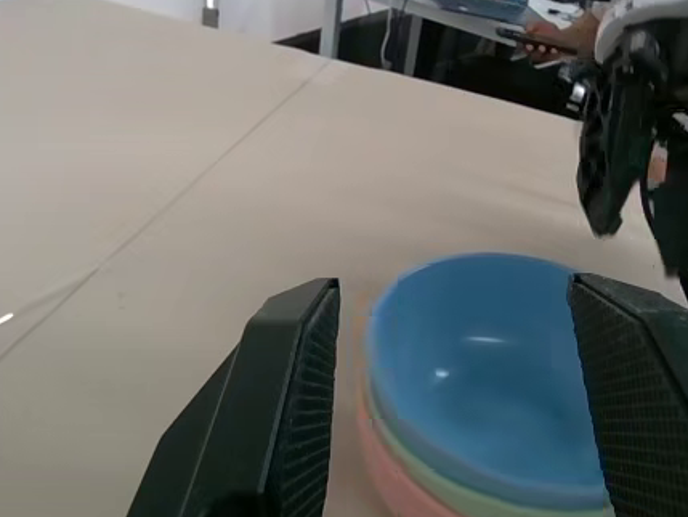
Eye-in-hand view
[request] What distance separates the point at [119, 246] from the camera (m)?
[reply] 0.425 meters
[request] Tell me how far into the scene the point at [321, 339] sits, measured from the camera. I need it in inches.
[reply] 3.4 inches
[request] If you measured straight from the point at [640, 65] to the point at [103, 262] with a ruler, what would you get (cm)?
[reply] 32.7 centimeters
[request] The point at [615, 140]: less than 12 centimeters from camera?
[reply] no
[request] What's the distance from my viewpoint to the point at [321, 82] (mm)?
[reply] 762 millimeters
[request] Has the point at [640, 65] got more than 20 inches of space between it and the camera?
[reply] no
